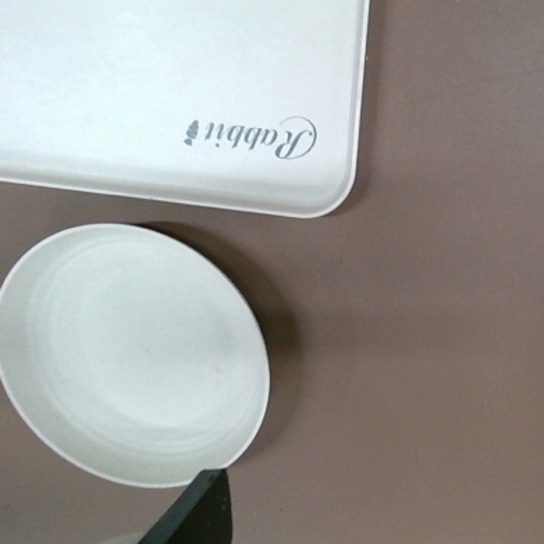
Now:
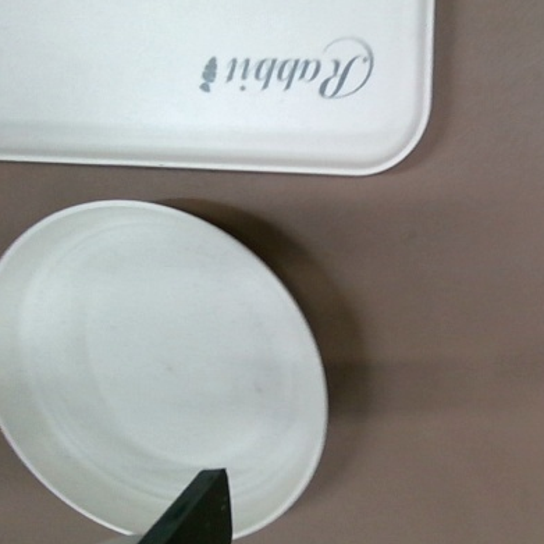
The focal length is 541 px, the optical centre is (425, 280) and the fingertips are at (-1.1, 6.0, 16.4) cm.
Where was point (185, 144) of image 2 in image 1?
[170, 182]
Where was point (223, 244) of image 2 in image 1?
[195, 260]
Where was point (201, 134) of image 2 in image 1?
[183, 176]
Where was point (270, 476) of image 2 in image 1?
[224, 435]
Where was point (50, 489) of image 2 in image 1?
[44, 440]
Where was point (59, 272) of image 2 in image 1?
[60, 273]
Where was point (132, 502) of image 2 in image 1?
[109, 454]
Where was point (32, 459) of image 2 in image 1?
[31, 418]
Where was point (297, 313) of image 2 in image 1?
[250, 316]
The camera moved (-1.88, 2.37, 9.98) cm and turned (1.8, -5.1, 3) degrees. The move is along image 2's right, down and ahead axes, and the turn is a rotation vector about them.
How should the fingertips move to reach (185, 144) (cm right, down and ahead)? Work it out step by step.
Match in image 1: (170, 182)
Lens distortion: small
Corrected for the turn = (170, 182) rotated by (-1.8, 5.1, -3) degrees = (224, 214)
Disparity in y = 214 - 144 = 70 px
Pixels from centre = 214 - 280 = -66 px
Depth = (focal length * move down - pixels from centre * move ahead) / disparity = (541 * 2.37 - (-66) * 9.98) / 70 = (1282.17 - (-658.68)) / 70 = 1940.85 / 70 = 27.7 cm
Right of the camera: about -12.4 cm
Down from the camera: about -7.1 cm
From the fingertips = (right, down, depth) - fingertips = (-12.4, -7.1, 27.7) - (-1.1, 6.0, 16.4) = (-11.3, -13.1, 11.3) cm
Between the fingers? no
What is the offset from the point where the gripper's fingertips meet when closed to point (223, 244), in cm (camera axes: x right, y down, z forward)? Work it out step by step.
Match in image 1: (195, 260)
Lens distortion: small
Corrected for the turn = (195, 260) rotated by (-1.8, 5.1, -3) degrees = (250, 288)
Disparity in y = 288 - 244 = 44 px
Pixels from centre = 288 - 280 = 8 px
Depth = (focal length * move down - pixels from centre * move ahead) / disparity = (541 * 2.37 - 8 * 9.98) / 44 = (1282.17 - 79.84) / 44 = 1202.33 / 44 = 27.3 cm
Right of the camera = (x - centre x) * depth / focal length = (223 - 425) * 27.3 / 541 = -10.2 cm
Down from the camera = (y - centre y) * depth / focal length = (244 - 280) * 27.3 / 541 = -1.8 cm
From the fingertips = (right, down, depth) - fingertips = (-10.2, -1.8, 27.3) - (-1.1, 6.0, 16.4) = (-9.1, -7.8, 10.9) cm
Between the fingers? no
